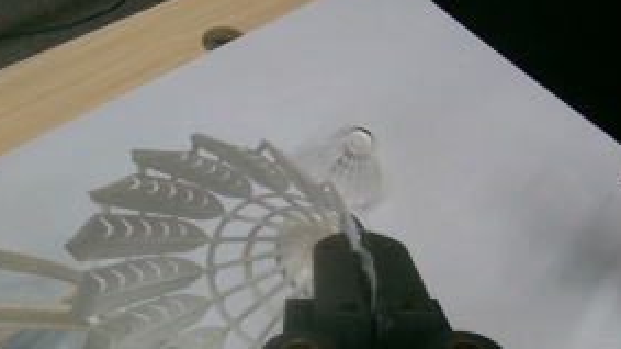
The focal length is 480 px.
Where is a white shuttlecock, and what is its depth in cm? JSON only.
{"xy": [345, 165], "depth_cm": 44.4}
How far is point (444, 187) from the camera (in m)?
0.457
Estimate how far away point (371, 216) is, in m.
0.426
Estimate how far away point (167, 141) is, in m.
0.417
